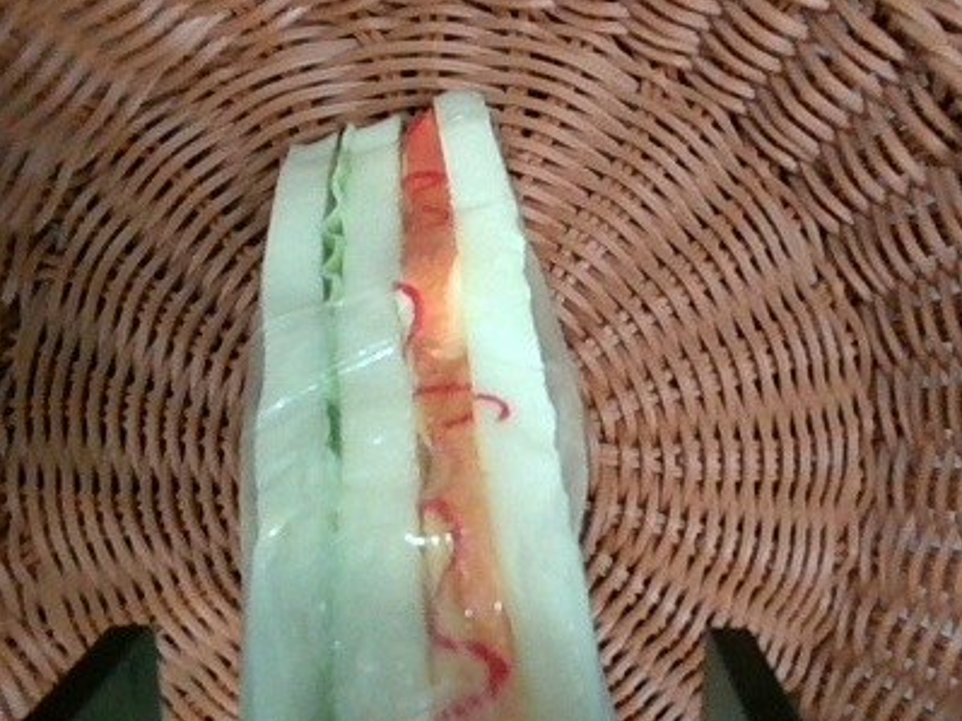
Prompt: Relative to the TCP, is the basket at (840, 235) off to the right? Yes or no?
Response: yes

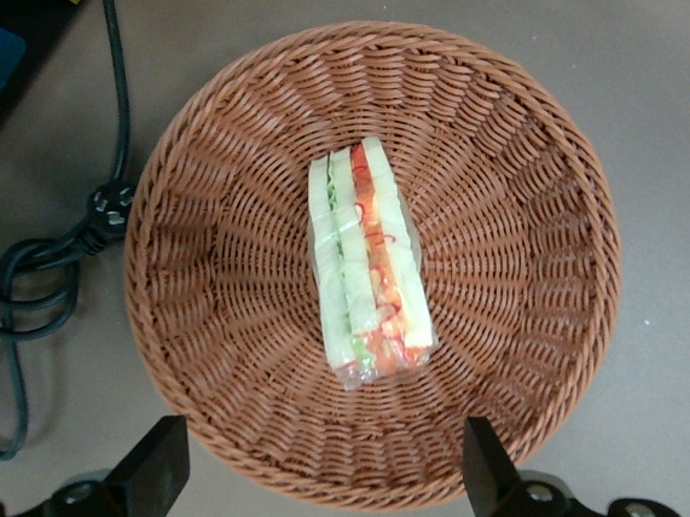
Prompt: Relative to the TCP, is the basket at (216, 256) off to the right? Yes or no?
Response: no

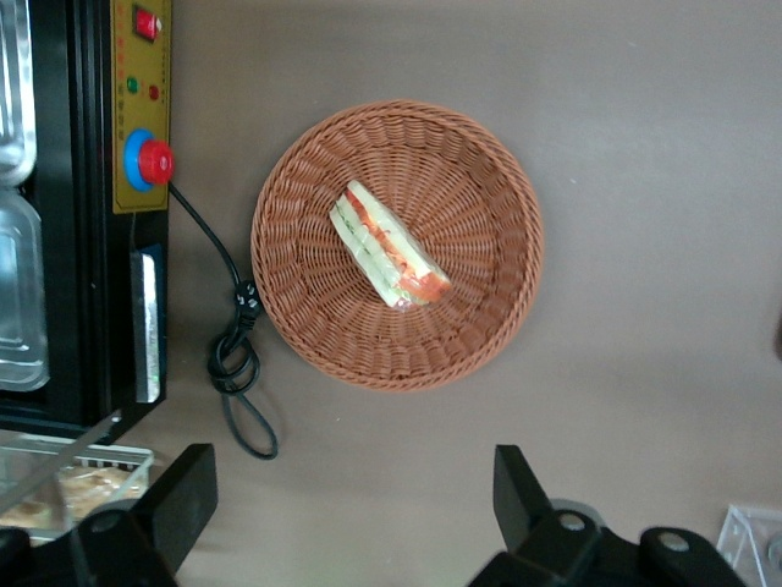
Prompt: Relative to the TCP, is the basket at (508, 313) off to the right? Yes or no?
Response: yes

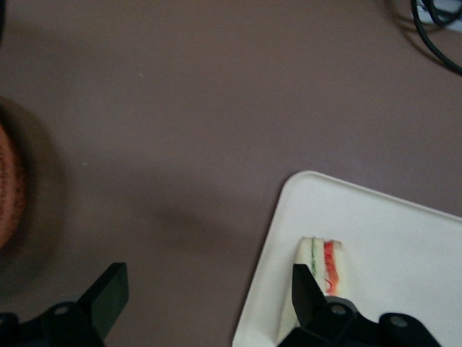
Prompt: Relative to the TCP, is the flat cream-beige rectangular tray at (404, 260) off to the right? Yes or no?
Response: yes

